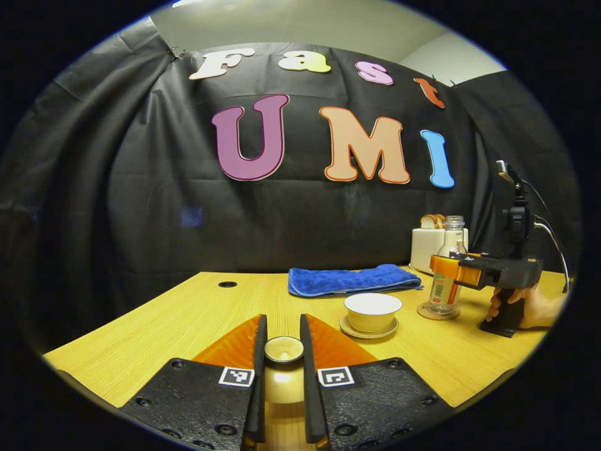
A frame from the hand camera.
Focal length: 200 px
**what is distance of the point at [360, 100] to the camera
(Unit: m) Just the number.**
0.614

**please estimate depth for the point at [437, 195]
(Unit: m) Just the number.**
0.661

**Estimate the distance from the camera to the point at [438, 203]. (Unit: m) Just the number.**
0.660

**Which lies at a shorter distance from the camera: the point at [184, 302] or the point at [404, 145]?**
point at [184, 302]

